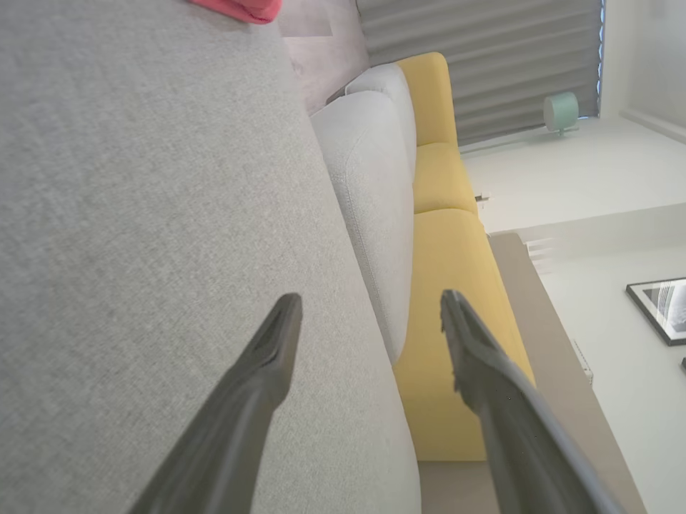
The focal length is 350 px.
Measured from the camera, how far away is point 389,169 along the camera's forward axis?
0.99 meters

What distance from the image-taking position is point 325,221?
1.206 feet

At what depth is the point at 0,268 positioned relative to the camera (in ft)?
0.36

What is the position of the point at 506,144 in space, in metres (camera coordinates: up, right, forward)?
(1.085, 1.575, 3.285)

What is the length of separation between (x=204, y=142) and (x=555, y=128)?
138.46 inches

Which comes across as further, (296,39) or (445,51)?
(445,51)

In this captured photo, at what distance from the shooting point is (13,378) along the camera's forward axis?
4.29 inches

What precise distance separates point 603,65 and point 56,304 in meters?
4.20

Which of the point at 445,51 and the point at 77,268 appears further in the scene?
the point at 445,51

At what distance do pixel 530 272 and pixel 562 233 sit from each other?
502mm

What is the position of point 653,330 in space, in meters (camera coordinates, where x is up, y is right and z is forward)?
(-0.332, 1.399, 1.430)

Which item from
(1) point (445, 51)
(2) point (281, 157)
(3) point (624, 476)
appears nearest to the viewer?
(2) point (281, 157)

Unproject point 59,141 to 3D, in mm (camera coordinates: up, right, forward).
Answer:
(41, -102, 131)

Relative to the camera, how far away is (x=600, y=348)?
144.9 cm

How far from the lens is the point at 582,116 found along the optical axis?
332.4 cm

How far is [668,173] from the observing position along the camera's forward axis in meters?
2.01

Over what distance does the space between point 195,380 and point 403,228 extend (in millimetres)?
924

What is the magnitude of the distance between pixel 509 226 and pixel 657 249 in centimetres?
86.0

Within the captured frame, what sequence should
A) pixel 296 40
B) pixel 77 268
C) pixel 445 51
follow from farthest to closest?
pixel 445 51, pixel 296 40, pixel 77 268

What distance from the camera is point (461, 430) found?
0.87 metres

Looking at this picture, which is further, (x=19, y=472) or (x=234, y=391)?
(x=19, y=472)

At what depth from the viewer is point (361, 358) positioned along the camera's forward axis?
391 mm

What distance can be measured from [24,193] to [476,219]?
171.6 cm
